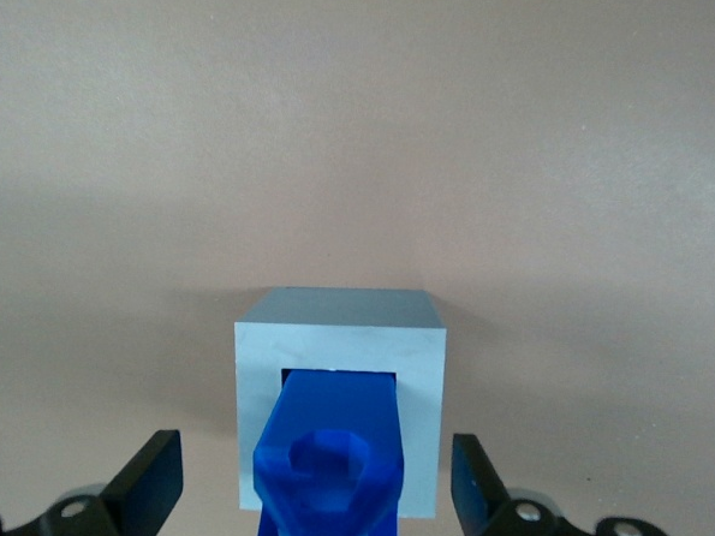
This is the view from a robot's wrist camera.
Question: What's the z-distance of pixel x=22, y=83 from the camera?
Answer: The estimated depth of pixel x=22, y=83 from the camera is 257 mm.

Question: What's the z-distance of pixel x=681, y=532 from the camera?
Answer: The estimated depth of pixel x=681, y=532 from the camera is 294 mm.

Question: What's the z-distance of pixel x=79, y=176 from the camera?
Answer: The estimated depth of pixel x=79, y=176 from the camera is 264 mm.

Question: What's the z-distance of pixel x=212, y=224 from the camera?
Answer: The estimated depth of pixel x=212, y=224 from the camera is 268 mm.

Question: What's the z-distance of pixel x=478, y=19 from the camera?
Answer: The estimated depth of pixel x=478, y=19 from the camera is 250 mm.

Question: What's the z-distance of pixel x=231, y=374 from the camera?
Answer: The estimated depth of pixel x=231, y=374 from the camera is 282 mm.

